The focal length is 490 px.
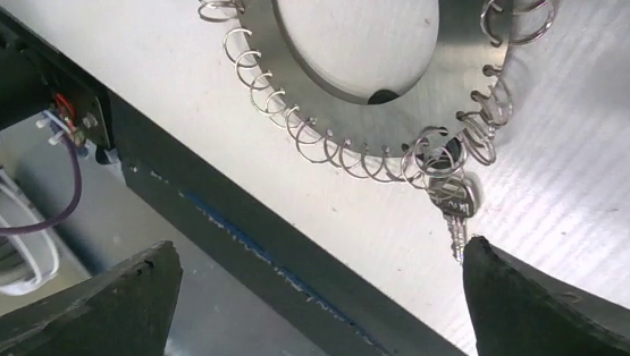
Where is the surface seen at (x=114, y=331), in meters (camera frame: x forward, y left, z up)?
(0.100, 0.042, -0.032)

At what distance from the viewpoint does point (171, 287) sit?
139 mm

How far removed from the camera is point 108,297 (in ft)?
0.322

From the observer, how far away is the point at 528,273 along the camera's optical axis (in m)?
0.108

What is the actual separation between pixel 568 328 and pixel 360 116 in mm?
161

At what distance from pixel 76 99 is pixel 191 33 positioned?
0.204m

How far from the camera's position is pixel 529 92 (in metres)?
0.175

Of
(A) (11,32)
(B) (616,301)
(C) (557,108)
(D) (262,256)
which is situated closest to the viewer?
(C) (557,108)

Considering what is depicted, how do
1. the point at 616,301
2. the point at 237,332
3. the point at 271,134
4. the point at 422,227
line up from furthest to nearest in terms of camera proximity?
the point at 237,332
the point at 271,134
the point at 422,227
the point at 616,301

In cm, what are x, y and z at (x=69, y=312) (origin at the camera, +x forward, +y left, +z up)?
(8.7, 4.4, -2.4)

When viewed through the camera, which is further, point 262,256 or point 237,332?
point 237,332

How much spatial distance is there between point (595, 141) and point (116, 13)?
11.55 inches

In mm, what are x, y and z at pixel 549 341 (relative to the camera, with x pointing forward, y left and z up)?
(89, -44, -31)

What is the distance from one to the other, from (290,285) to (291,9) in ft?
0.717

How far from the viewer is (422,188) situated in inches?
9.19

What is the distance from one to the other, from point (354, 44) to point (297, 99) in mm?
49

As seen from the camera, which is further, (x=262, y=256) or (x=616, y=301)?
(x=262, y=256)

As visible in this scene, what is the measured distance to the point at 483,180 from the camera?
208 mm

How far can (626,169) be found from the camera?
0.167 meters

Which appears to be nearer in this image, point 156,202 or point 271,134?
point 271,134

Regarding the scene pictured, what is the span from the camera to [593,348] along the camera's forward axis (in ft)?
0.246

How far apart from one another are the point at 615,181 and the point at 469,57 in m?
0.069

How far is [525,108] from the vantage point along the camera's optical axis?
0.588ft
